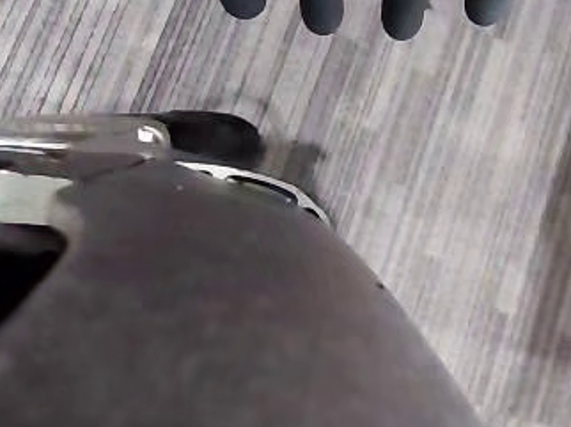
**depth of the surface at column 375, row 34**
62.7 cm

**depth of the surface at column 555, row 422**
69.4 cm

**depth of the surface at column 314, row 192**
63.0 cm

**depth of the surface at column 527, row 355**
68.2 cm

**depth of the surface at column 199, row 381**
9.1 cm

